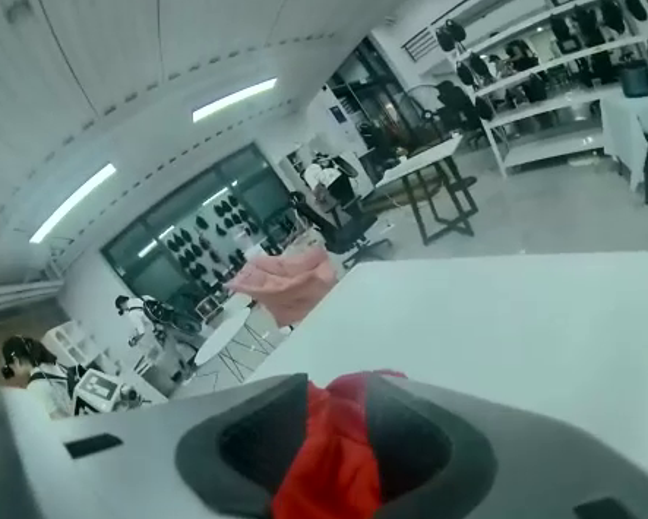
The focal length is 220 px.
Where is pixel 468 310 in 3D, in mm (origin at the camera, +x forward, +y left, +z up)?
(268, -202, -71)

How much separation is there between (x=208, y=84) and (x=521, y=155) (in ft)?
11.826

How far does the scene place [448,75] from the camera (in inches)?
220.74

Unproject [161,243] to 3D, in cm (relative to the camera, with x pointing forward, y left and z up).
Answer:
(354.2, 295.0, 31.1)

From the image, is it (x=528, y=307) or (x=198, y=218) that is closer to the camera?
(x=528, y=307)

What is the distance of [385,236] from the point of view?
9.123 feet

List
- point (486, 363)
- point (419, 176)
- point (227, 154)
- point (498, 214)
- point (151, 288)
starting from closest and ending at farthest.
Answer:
point (486, 363) → point (498, 214) → point (419, 176) → point (151, 288) → point (227, 154)

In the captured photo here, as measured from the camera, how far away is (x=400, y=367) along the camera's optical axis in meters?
0.264

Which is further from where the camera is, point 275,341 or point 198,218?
point 198,218

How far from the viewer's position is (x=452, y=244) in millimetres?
1742

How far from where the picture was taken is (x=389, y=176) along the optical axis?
5.741 feet

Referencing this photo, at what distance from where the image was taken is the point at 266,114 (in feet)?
13.304

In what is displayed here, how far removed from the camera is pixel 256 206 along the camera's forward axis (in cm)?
433.2

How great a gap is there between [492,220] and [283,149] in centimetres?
398.5

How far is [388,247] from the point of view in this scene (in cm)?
246.3

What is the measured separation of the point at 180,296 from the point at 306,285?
10.771 ft

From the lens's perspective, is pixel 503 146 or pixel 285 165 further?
pixel 285 165

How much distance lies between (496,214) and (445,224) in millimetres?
520

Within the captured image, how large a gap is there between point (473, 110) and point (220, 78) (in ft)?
10.768

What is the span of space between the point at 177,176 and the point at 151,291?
83.44 inches

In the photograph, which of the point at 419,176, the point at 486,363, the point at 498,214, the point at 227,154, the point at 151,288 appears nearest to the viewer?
the point at 486,363

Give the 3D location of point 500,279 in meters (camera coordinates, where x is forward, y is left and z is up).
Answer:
(0.268, -0.259, -0.028)

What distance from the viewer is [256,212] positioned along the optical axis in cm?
433.4
